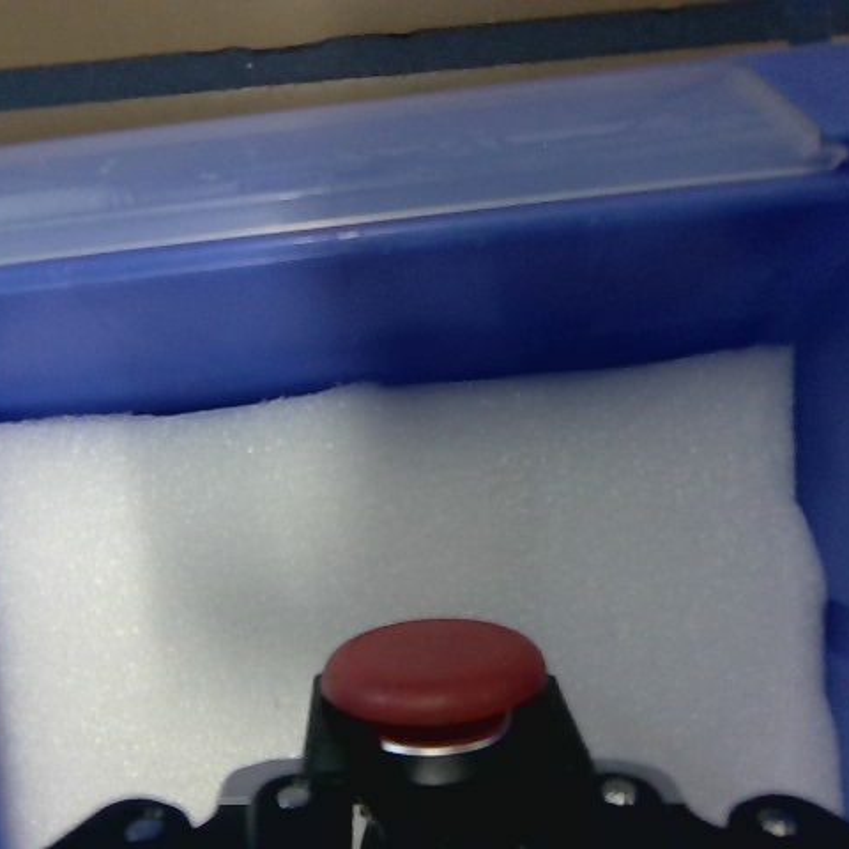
Quick check: width of the red button at (427,680)? Reply in plain English.
Approximately 1.5in.

How far is the blue bin at (506,266) from where the picture was taken? Reply in plain English.
Depth: 5.4in.

The red button at (427,680) is how far from the camera? Reply in plain English.
Close to 5.2in.

